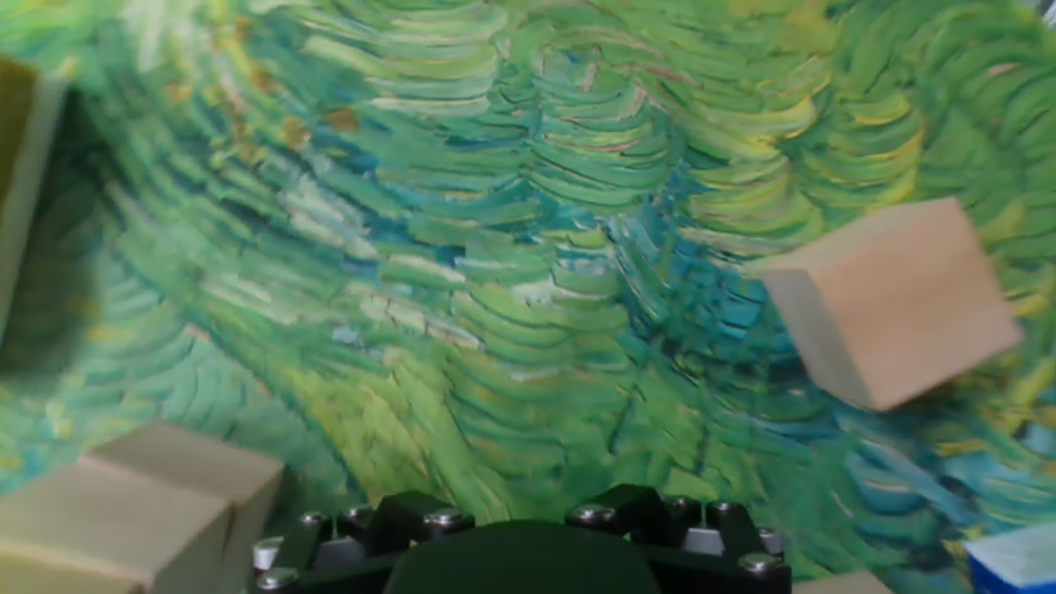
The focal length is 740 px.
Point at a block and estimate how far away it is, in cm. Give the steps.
Location: (885, 291)
Endpoints: (797, 349), (987, 261)
Span in the image = √((987 − 797)² + (349 − 261)²) = 209 px
Real span ≈ 8.0 cm
Distance from the camera = focal length × real span ÷ span in the image = 740 × 8.0 ÷ 209 = 28.3 cm
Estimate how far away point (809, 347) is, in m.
0.31
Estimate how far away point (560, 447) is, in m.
0.33
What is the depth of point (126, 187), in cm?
32.1
